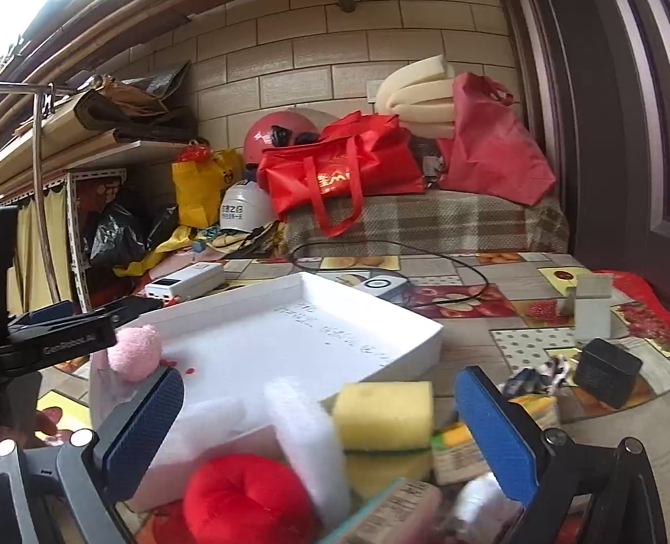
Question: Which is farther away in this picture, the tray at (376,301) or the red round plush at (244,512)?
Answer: the tray

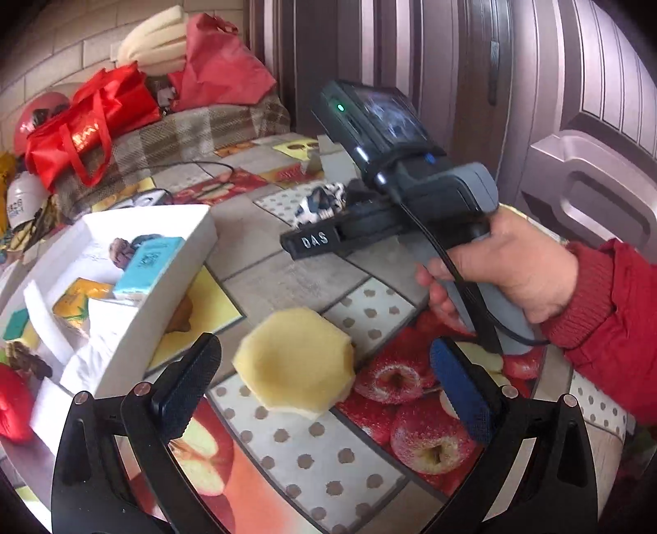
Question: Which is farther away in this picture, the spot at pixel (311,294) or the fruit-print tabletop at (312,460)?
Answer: the spot at pixel (311,294)

